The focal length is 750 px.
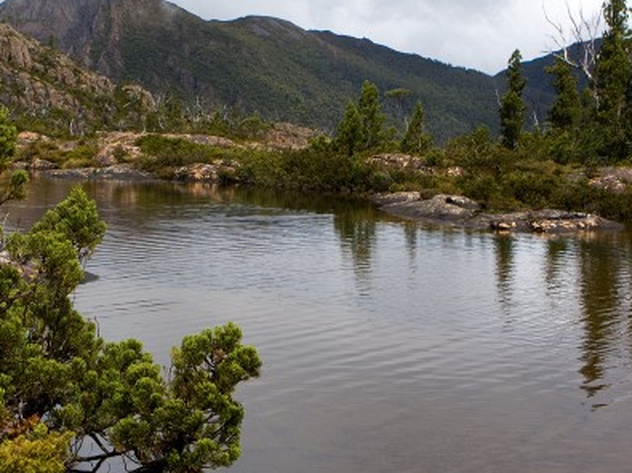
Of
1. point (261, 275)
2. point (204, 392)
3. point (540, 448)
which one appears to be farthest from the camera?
point (261, 275)

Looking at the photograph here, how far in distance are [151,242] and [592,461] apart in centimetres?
3687

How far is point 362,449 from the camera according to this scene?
18.1 meters

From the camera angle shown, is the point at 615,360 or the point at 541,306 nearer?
the point at 615,360

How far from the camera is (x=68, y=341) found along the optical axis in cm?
1428

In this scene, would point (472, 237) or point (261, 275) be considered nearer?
point (261, 275)

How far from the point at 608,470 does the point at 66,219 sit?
1305 centimetres

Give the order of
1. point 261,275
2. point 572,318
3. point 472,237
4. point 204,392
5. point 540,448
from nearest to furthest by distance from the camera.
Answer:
point 204,392, point 540,448, point 572,318, point 261,275, point 472,237

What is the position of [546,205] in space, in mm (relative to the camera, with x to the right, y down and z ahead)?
(22121, -3023, 74819)

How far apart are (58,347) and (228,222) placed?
4924 centimetres

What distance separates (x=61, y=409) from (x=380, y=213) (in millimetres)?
64639

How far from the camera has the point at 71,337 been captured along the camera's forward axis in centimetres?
1427

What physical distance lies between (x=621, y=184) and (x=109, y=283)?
57.5 meters

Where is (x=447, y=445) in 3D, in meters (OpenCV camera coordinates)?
(3.15, 5.08, 18.62)

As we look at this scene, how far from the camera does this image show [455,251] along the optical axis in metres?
51.9

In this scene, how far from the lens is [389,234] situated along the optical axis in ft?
198

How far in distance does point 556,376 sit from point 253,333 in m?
10.6

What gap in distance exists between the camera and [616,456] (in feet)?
60.0

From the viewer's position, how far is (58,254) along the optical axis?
517 inches

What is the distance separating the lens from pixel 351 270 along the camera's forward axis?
141 feet

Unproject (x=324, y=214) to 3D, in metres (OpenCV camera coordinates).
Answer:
(0.69, -2.10, 73.31)

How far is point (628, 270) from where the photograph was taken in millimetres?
44526

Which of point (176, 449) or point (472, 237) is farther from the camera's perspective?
point (472, 237)
